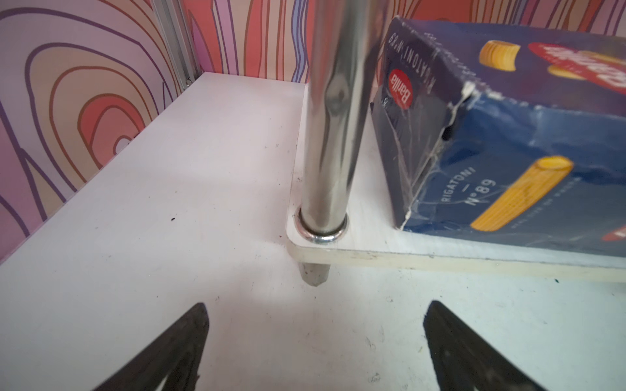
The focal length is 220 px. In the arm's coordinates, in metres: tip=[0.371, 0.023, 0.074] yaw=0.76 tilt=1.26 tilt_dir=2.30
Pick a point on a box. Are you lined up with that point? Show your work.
Box: at (499, 109)
Spot straight below the gripper: (304, 355)
Offset right in the picture ≈ 0.058 m
Offset up in the picture ≈ 0.039 m
Picture right, in the arm's axes = (cos(yaw), sin(yaw)) = (cos(0.76), sin(0.76)) = (0.725, 0.689)
Picture up, in the arm's axes = (-sin(yaw), cos(yaw)) = (-0.689, 0.725)
Move = offset right * picture right + offset up * picture up = 0.058 * (0.725, 0.689) + 0.039 * (-0.689, 0.725) = (0.015, 0.068) m
New position = tip + move = (0.371, 0.023) + (0.015, 0.068) = (0.386, 0.091) m
Length of the move = sqrt(0.015^2 + 0.068^2) = 0.070 m
Lined up (within 0.02 m)? 0.070 >= 0.02, so no
